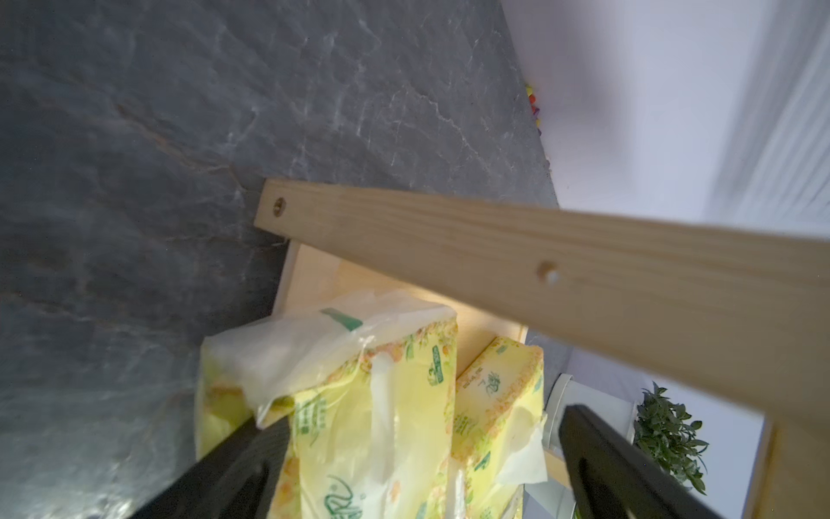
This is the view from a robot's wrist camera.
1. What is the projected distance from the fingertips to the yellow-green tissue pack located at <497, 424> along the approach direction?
Approx. 6.3 centimeters
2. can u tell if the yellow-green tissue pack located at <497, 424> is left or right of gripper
Right
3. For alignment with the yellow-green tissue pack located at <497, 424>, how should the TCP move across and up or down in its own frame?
Right: 5.2 centimeters; down: 9.2 centimeters
